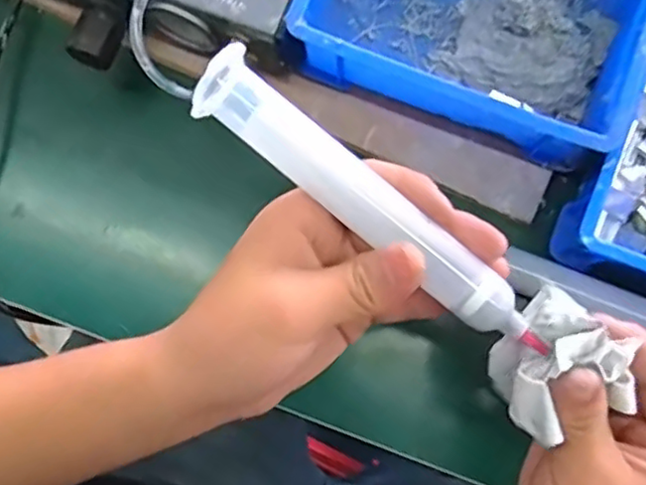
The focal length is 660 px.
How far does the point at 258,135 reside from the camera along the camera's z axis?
303mm

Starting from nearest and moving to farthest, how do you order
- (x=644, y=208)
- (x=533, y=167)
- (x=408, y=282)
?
(x=408, y=282) < (x=644, y=208) < (x=533, y=167)

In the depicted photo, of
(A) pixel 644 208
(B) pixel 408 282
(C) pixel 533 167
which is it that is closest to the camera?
(B) pixel 408 282

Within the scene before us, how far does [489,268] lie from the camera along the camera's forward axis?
0.911 feet

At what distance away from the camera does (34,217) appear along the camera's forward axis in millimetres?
433

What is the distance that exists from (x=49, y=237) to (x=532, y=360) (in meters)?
0.314

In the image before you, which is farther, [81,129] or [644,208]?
[81,129]

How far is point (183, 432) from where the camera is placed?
12.81 inches

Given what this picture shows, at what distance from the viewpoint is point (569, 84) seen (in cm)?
40.3

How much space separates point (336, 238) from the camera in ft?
1.005

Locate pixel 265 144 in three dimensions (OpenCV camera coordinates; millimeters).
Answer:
(-27, -45, 305)

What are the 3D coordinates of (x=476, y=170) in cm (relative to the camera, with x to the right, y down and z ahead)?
(9.7, -4.6, 41.3)

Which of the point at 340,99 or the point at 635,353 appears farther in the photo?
the point at 340,99

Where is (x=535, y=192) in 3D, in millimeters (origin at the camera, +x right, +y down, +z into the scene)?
(134, -32, 412)

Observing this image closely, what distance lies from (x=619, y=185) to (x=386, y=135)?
145mm

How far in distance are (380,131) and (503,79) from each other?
0.273ft

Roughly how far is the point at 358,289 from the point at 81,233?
243 millimetres

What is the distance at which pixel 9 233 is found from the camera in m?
0.429

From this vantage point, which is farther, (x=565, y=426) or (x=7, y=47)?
(x=7, y=47)

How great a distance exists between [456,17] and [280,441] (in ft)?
1.247

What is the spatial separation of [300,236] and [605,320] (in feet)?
0.451

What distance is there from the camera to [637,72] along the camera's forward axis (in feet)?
1.183

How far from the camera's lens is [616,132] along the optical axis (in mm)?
353
